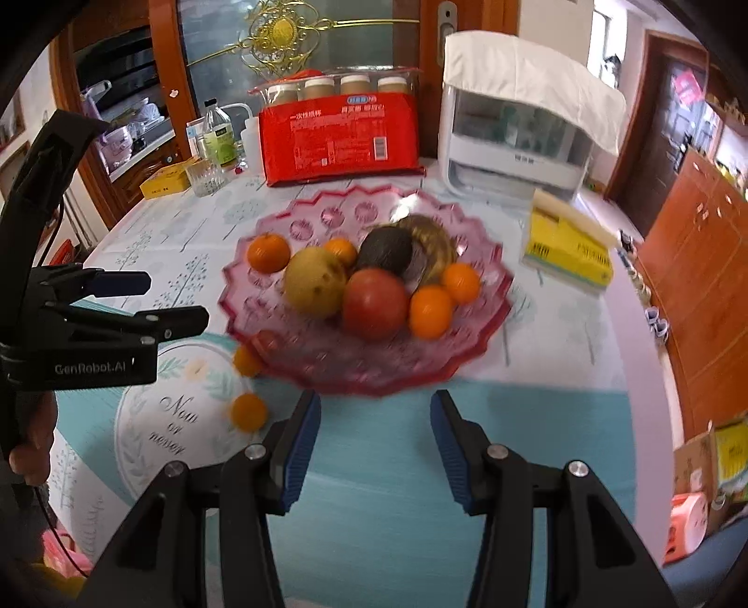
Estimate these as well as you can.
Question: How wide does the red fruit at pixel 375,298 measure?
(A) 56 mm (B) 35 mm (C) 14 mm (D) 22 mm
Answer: A

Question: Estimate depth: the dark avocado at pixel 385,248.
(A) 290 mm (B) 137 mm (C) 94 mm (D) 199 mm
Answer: A

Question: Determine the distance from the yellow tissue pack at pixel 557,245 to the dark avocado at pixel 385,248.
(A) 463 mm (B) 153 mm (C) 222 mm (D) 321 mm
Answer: C

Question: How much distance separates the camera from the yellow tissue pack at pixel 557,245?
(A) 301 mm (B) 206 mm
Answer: A

